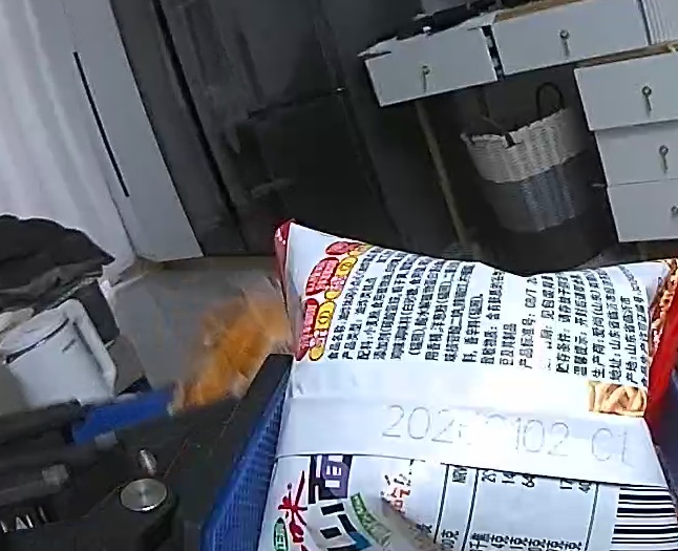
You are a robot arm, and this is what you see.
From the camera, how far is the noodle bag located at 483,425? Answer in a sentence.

The depth is 9 cm.

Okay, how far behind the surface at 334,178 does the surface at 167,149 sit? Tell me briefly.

80 cm farther.

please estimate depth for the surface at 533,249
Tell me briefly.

Somewhere near 186 cm.

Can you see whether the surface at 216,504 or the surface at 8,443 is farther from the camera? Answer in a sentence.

My answer is the surface at 8,443.

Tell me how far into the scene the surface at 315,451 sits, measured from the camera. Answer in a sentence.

That's 10 cm.

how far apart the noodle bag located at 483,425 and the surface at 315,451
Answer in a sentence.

It's about 3 cm.

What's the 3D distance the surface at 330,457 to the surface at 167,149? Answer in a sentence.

My estimate is 314 cm.

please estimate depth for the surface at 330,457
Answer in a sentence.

The depth is 10 cm.

